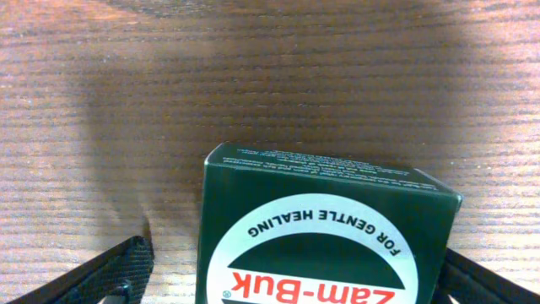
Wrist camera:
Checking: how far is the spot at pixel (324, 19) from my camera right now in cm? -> 8 cm
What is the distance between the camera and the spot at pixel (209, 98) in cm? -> 8 cm
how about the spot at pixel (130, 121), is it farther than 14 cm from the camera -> Nope
